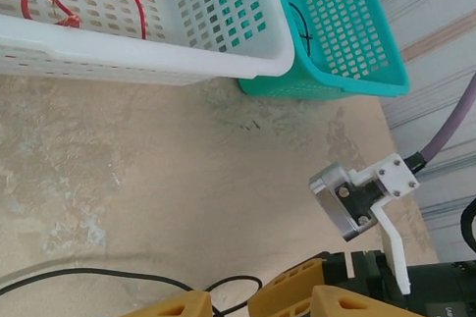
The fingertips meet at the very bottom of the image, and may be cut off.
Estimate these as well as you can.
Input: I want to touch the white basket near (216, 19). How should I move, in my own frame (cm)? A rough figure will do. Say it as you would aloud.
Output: left: four centimetres, then up: four centimetres, then forward: thirty centimetres
